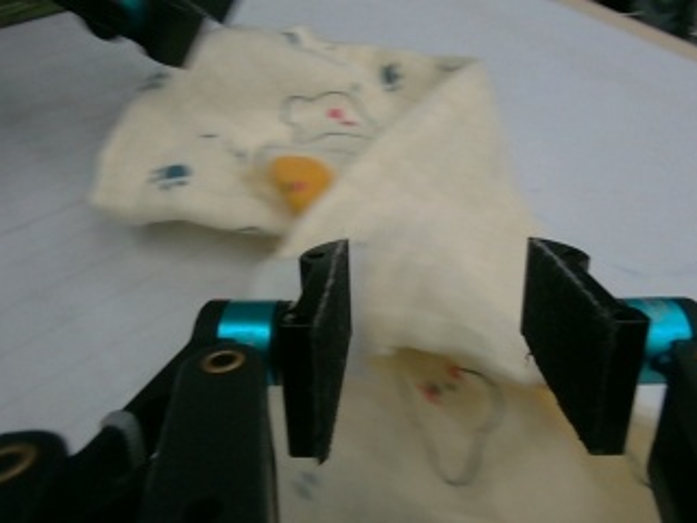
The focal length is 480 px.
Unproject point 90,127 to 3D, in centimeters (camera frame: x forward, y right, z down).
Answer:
(25.3, -13.1, -6.8)

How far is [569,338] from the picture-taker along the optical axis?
0.256 ft

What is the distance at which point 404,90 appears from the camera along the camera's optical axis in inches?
9.48

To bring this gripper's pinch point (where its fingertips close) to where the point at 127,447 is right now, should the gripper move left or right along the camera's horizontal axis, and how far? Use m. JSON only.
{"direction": "left", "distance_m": 0.046}

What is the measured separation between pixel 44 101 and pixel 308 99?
0.493 ft

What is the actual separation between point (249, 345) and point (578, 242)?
0.173 metres

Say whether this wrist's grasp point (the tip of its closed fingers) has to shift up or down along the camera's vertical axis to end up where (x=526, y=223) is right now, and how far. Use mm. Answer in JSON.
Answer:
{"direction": "up", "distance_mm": 22}

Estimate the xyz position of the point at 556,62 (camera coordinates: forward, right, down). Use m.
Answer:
(0.296, 0.135, -0.130)

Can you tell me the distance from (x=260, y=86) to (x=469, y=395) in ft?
0.539

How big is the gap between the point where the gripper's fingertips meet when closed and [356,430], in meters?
0.064

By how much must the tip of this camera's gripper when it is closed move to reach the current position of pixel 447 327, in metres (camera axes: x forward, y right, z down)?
(0.047, 0.015, 0.016)

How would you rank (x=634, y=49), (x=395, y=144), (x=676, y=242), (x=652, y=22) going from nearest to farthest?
1. (x=395, y=144)
2. (x=676, y=242)
3. (x=634, y=49)
4. (x=652, y=22)

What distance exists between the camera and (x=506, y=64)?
0.963 feet

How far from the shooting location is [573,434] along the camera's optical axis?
148 mm

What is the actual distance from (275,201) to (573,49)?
246mm

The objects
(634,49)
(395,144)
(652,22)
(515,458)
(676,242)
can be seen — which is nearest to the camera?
(515,458)

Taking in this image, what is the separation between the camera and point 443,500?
0.137 m

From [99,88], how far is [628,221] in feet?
0.941

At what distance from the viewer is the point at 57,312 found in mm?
182

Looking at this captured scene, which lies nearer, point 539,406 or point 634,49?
point 539,406

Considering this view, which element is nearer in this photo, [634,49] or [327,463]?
[327,463]

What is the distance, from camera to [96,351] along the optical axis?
171 millimetres

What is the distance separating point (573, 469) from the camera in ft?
0.463

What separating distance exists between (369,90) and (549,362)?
7.30 inches

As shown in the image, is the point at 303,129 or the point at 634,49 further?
the point at 634,49

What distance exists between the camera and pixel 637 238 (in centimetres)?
20.0

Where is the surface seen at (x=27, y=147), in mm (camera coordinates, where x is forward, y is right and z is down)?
(243, -156, -56)
